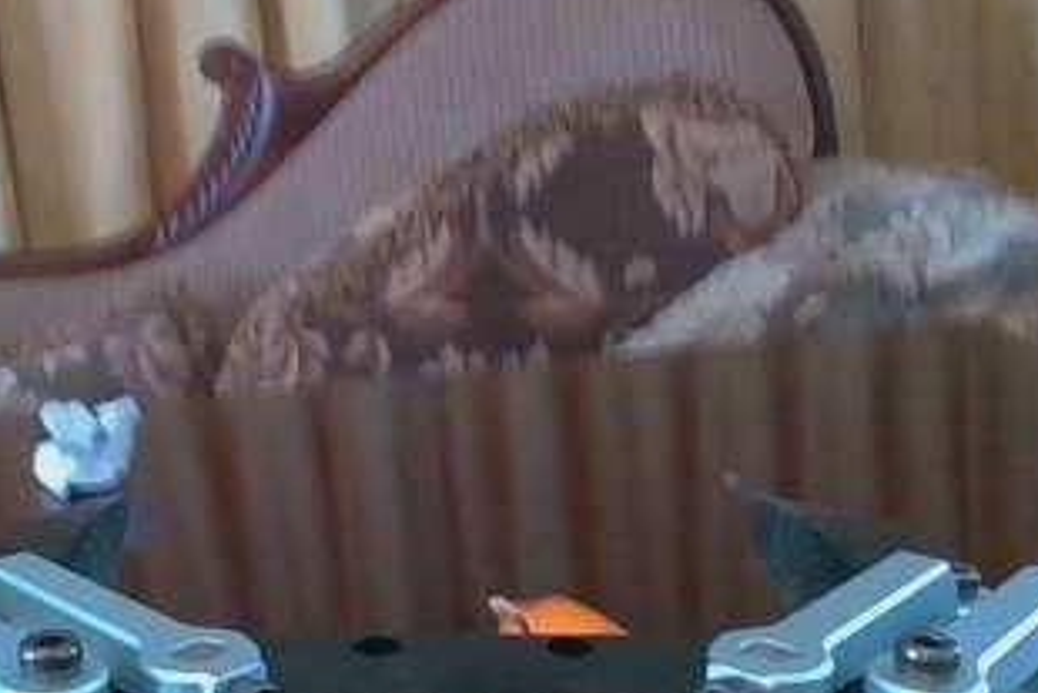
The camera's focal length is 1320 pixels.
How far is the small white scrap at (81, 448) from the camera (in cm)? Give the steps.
Physical span ~ 4.1 cm
Edge pixels: (34, 451), (131, 446)
Apparent span = sqrt((131 - 34)**2 + (451 - 446)**2) = 97 px
Depth = focal length * physical span / apparent span = 1320 * 4.1 / 97 = 55.8 cm
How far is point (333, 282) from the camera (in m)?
1.57
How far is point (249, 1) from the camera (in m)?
2.28
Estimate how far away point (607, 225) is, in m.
1.51
